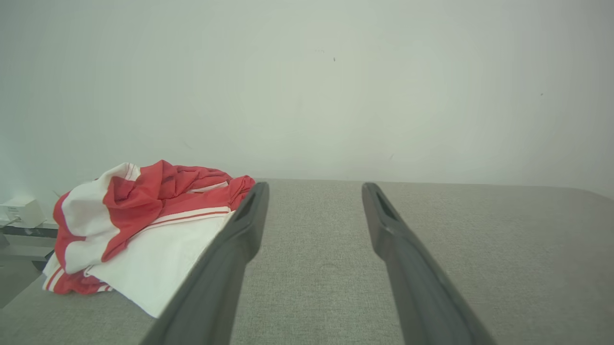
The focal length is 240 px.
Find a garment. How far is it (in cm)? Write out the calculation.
Location: (150, 198)
Edge pixels: (140, 167), (155, 283)
Apparent size = sqrt((155 - 140)**2 + (283 - 167)**2) = 117 px
Real size ~ 13.6 cm
Depth = focal length * real size / apparent size = 240 * 13.6 / 117 = 27.9 cm
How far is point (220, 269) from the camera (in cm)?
6.6
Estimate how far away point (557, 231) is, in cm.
34.3
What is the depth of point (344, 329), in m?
0.214
